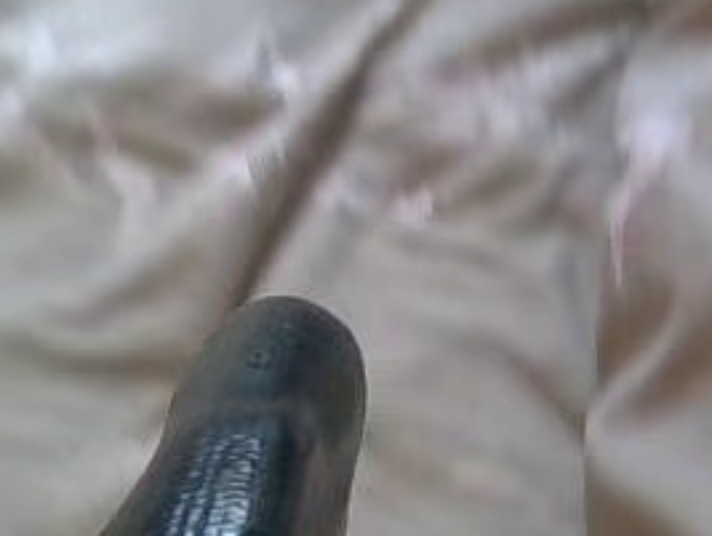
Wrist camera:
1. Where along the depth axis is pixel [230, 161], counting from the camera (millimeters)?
393 millimeters or so.
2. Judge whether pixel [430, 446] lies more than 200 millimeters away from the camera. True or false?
True.
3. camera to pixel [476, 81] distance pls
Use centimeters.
Roughly 41.9 centimeters from the viewpoint.
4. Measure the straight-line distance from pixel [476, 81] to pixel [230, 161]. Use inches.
I get 4.0 inches.
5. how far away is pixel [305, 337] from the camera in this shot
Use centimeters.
About 9.3 centimeters from the camera.
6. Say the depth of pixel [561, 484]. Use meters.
Approximately 0.322 meters.
